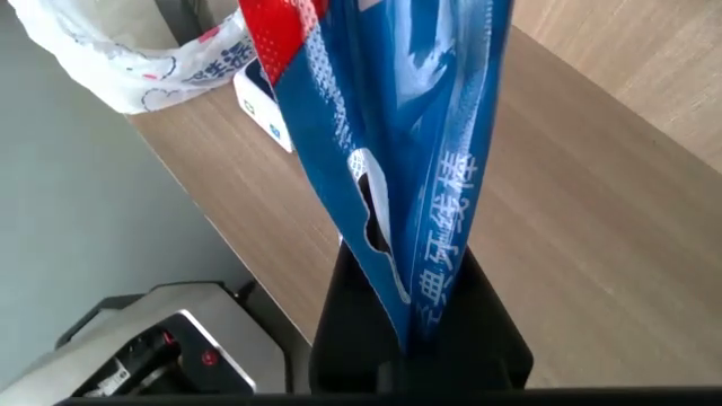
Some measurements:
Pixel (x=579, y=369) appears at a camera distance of 351 mm.
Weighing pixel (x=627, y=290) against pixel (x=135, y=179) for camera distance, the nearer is pixel (x=627, y=290).
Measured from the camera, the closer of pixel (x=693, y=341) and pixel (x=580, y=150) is pixel (x=693, y=341).
